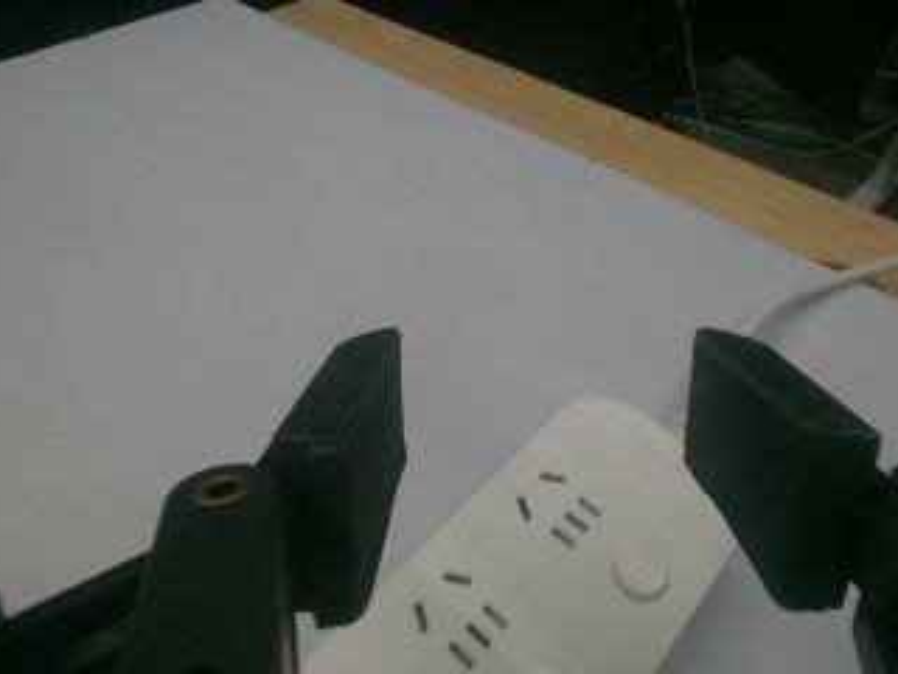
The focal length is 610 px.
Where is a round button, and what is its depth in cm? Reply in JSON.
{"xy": [641, 568], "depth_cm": 16.6}
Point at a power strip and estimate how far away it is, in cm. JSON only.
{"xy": [559, 579], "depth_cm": 16.5}
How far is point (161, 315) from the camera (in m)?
0.272
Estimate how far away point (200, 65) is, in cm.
44.8
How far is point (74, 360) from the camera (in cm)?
25.4
